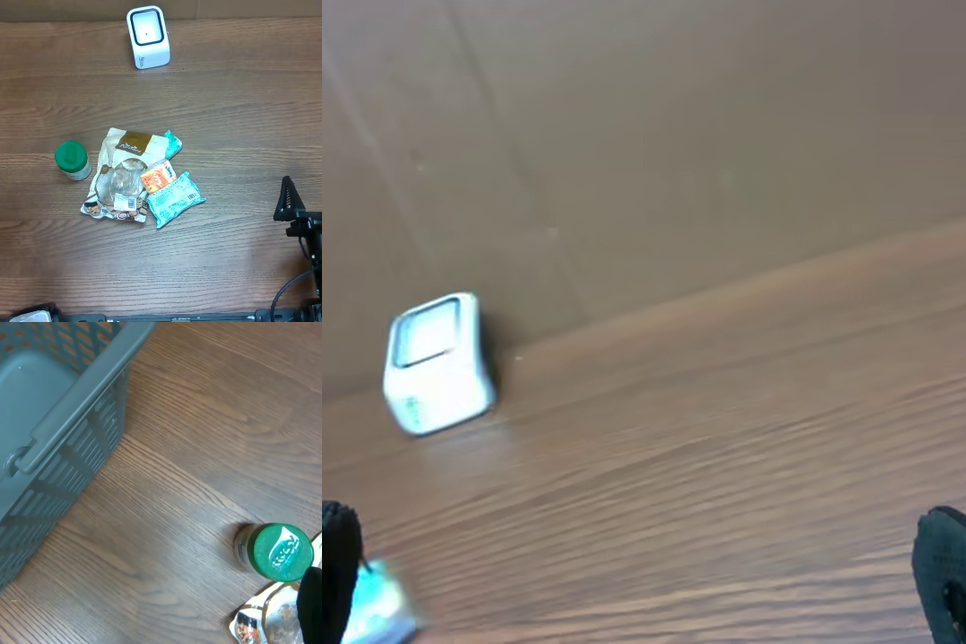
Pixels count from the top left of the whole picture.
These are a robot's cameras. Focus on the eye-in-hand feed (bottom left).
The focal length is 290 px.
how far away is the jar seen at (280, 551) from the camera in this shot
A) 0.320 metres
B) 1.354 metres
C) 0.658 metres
A)
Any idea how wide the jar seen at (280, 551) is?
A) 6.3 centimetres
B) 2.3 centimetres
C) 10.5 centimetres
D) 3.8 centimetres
A)
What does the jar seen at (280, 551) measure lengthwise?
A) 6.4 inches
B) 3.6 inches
B)
